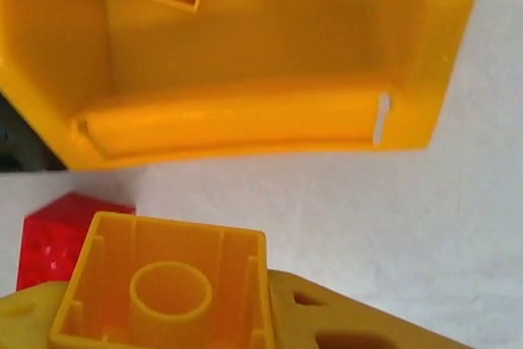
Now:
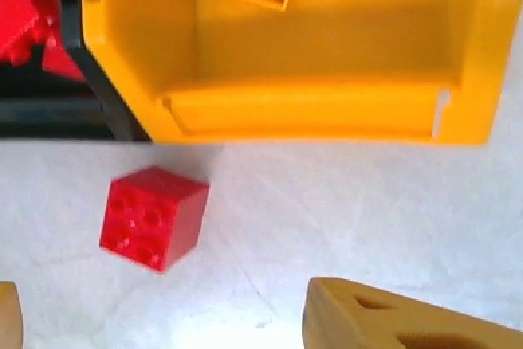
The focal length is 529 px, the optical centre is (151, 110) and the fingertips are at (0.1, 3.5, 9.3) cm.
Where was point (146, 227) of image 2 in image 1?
[68, 266]
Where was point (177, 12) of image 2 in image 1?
[86, 17]
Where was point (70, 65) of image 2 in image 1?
out of view
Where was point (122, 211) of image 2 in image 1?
[40, 251]
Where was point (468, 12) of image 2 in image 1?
[411, 8]
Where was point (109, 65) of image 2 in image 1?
[10, 87]
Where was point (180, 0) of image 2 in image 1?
[88, 3]
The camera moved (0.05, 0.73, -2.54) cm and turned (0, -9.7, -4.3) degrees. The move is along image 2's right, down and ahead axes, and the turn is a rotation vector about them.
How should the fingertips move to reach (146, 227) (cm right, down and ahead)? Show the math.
Match in image 1: (68, 266)
Lens distortion: small
Without the rotation = (68, 266) rotated by (0, 9.7, 4.3) degrees = (147, 261)
Parallax in y = 261 - 227 = 34 px
Pixels from centre = 261 - 110 = 151 px
Depth = (focal length × move down - pixels from centre × move ahead) / parallax = (529 × 0.73 - 151 × (-2.54)) / 34 = (386.17 - (-383.54)) / 34 = 769.71 / 34 = 22.6 cm
Right of the camera = (x - centre x) × depth / focal length = (146 - 151) × 22.6 / 529 = -0.2 cm
Down from the camera = (y - centre y) × depth / focal length = (227 - 110) × 22.6 / 529 = 5.0 cm
From the fingertips = (right, down, depth) - fingertips = (-0.2, 5.0, 22.6) - (0.1, 3.5, 9.3) = (-0.3, 1.5, 13.3) cm
Is that point where the fingertips would close? no
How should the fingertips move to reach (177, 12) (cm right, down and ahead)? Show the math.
Match in image 1: (86, 17)
Lens distortion: small
Without the rotation = (86, 17) rotated by (0, 9.7, 4.3) degrees = (183, 16)
Parallax in x = 183 - 177 = 6 px, too small to triangulate
Estimated depth ≈ 21.9 cm
Right of the camera = (x - centre x) × depth / focal length = (177 - 151) × 21.9 / 529 = 1.1 cm
Down from the camera = (y - centre y) × depth / focal length = (12 - 110) × 21.9 / 529 = -4.1 cm
From the fingertips = (right, down, depth) - fingertips = (1.1, -4.1, 21.9) - (0.1, 3.5, 9.3) = (1.0, -7.6, 12.6) cm
Is that point where the fingertips would close? no
